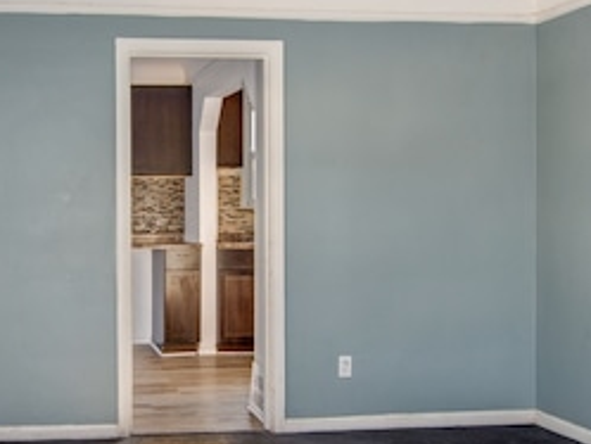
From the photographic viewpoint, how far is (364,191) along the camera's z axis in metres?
5.01

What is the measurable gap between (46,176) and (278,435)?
1.74 m

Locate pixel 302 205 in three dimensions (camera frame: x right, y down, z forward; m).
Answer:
(0.03, -0.08, 4.95)

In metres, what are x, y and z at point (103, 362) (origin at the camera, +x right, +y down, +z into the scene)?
(-0.96, 0.70, 4.78)

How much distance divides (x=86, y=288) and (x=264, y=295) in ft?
2.96

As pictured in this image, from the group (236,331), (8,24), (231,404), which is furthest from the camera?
(236,331)

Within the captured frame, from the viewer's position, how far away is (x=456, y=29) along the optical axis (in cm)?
507

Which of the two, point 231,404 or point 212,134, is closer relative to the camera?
point 231,404

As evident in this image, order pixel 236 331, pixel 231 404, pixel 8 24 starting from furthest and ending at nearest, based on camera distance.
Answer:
pixel 236 331 → pixel 231 404 → pixel 8 24

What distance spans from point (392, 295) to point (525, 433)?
968 millimetres

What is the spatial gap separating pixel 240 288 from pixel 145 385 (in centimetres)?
166

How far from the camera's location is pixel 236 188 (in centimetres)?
819

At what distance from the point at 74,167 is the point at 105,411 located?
4.03ft

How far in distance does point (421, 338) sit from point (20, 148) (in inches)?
88.5

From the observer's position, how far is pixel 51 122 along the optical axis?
475 centimetres

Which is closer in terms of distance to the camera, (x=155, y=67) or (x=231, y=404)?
(x=231, y=404)

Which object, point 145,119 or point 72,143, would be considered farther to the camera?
point 145,119

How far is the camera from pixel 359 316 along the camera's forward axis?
499 centimetres

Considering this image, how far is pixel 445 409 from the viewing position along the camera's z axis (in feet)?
16.6

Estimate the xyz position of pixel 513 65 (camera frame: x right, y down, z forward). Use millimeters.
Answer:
(1141, -816, 5128)

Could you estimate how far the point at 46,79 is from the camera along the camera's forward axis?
4.74 meters

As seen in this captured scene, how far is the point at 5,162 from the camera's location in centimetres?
472

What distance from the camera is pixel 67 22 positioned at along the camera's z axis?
4.76 meters
